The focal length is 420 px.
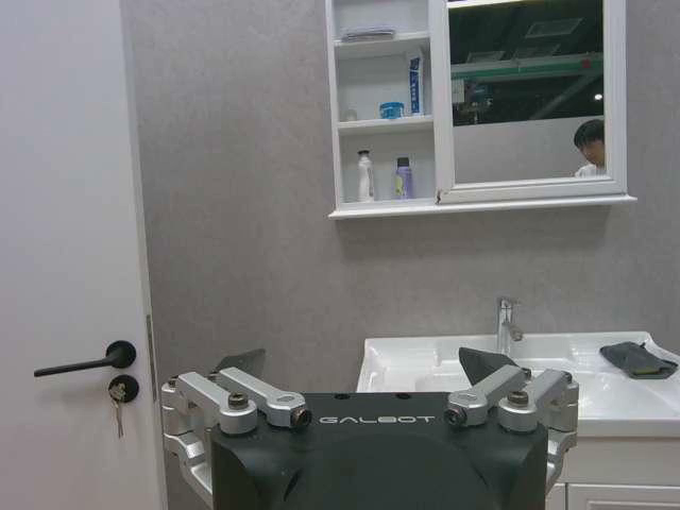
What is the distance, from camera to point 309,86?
0.248 metres

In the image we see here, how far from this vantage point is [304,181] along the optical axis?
268 mm

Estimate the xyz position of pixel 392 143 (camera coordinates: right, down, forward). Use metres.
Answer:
(0.031, -0.069, 0.251)

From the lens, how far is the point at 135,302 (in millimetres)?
205

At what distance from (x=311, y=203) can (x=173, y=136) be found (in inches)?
3.94

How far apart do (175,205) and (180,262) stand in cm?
3.8

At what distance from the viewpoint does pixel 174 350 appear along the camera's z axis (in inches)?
11.06

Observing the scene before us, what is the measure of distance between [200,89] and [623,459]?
28.2cm

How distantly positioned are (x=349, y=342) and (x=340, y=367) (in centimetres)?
1.6

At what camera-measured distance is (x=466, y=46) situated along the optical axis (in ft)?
0.558

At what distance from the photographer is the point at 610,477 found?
0.501 feet

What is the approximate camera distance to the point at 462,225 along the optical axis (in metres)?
0.253

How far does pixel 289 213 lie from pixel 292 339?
0.082m

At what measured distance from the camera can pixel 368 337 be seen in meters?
0.263

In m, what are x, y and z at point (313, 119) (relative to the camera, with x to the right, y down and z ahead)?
(-0.016, -0.086, 0.258)

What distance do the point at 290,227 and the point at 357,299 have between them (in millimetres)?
63

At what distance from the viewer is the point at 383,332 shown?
26.0 cm

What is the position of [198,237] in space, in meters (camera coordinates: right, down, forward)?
(-0.094, -0.014, 0.279)
